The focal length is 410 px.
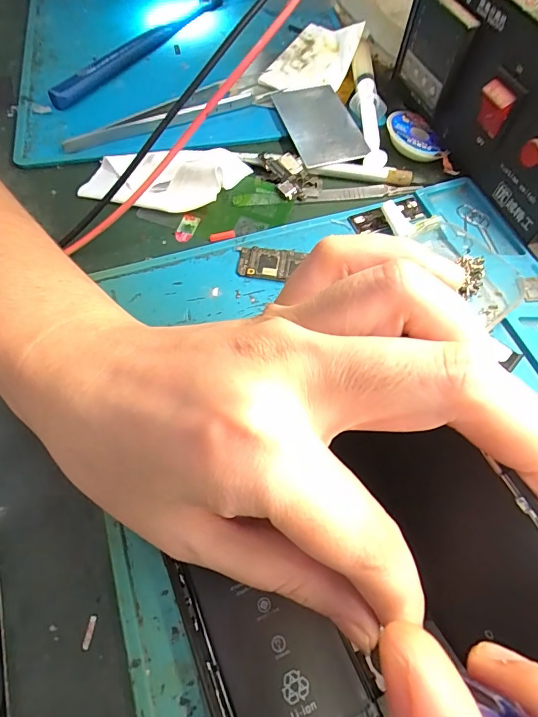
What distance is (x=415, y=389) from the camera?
0.309 ft

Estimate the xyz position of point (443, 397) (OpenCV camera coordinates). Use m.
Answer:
(0.040, 0.009, 0.093)

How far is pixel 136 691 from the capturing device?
5.49 inches

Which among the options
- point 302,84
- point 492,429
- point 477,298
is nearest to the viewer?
point 492,429

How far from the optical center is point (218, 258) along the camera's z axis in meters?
0.227

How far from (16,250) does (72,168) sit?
0.422 feet

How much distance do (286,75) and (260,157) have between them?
8.8 centimetres

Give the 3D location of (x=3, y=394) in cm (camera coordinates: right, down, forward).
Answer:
(-9.4, 1.3, 14.3)

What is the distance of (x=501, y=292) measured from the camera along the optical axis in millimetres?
211

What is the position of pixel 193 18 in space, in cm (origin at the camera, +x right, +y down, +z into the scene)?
(-6.0, -27.3, 32.6)

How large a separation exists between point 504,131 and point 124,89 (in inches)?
10.11

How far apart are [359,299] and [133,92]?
296 millimetres

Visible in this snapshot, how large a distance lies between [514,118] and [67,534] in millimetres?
286

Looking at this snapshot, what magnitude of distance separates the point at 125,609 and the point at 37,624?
0.109 ft

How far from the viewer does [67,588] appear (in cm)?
15.6

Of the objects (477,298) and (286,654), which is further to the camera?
(477,298)

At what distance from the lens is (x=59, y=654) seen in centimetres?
14.7

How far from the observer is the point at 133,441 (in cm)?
10.6

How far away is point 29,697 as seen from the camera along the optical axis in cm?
14.1

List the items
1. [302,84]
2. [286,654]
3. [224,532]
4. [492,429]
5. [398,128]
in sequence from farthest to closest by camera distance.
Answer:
[302,84], [398,128], [286,654], [224,532], [492,429]

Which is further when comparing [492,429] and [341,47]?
[341,47]

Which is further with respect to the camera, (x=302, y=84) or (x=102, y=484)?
(x=302, y=84)

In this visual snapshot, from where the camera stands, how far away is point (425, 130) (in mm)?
262
